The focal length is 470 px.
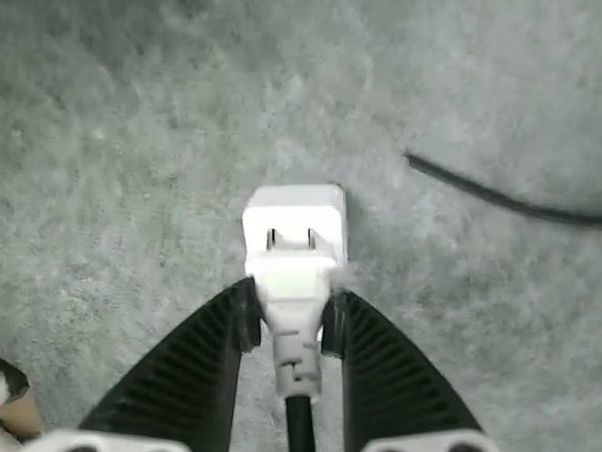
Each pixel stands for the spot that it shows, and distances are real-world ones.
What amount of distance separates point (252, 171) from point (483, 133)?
0.225ft

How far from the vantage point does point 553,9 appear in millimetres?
111

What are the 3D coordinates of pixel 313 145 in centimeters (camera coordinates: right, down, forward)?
(0.4, -2.4, 13.8)

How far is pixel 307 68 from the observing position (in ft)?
0.416

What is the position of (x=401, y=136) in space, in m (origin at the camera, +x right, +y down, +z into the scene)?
(0.029, -0.026, 0.132)

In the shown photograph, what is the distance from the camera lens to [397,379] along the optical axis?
9.3 centimetres

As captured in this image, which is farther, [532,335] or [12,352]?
[12,352]

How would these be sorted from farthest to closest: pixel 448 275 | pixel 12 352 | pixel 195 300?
pixel 12 352 → pixel 195 300 → pixel 448 275

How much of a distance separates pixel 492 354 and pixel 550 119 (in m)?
0.087

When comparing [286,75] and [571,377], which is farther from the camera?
[571,377]

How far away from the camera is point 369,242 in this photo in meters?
0.151

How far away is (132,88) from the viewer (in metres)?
0.137

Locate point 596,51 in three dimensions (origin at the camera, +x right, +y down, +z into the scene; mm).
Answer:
(74, -44, 114)

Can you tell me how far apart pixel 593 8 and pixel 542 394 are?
5.28 inches

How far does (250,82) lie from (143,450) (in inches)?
3.72

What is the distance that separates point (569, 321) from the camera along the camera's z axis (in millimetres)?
156

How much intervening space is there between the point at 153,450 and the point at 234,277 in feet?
0.307

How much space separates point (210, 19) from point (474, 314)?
0.124 metres

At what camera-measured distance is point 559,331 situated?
0.519 ft

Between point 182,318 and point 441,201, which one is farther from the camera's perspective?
point 182,318

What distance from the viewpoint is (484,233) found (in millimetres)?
144

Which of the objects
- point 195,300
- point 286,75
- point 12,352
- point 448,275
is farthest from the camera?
point 12,352

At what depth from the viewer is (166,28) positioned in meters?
0.127
